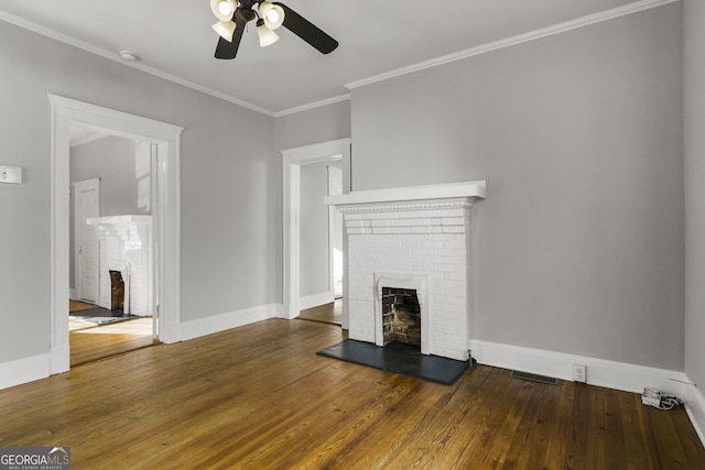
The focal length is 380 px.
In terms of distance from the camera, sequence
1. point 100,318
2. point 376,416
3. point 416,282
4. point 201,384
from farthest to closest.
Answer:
point 100,318, point 416,282, point 201,384, point 376,416

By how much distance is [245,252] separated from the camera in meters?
4.69

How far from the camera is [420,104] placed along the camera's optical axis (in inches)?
143

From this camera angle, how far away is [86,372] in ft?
10.1

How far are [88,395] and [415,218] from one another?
2.81m

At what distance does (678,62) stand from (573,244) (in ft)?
4.51

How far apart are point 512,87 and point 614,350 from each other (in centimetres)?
215

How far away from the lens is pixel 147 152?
18.6 ft

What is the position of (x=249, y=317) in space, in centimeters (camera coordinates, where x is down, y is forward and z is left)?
(102, 473, 127)

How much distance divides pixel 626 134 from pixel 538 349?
171cm

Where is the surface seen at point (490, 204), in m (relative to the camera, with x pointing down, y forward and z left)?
(-0.26, 3.25, -1.17)

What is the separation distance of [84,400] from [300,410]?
4.83 feet

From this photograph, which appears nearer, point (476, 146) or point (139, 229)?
point (476, 146)

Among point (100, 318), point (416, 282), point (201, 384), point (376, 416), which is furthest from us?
point (100, 318)

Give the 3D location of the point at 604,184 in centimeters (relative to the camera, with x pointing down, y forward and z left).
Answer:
(-37, 279, -183)

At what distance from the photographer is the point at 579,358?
9.39 feet

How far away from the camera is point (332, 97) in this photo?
4488 mm

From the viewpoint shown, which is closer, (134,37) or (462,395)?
(462,395)

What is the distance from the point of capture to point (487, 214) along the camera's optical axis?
326 centimetres

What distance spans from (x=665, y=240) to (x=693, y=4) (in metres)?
1.46

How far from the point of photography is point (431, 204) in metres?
3.29

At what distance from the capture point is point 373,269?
3742mm

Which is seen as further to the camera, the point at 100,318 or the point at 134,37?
the point at 100,318
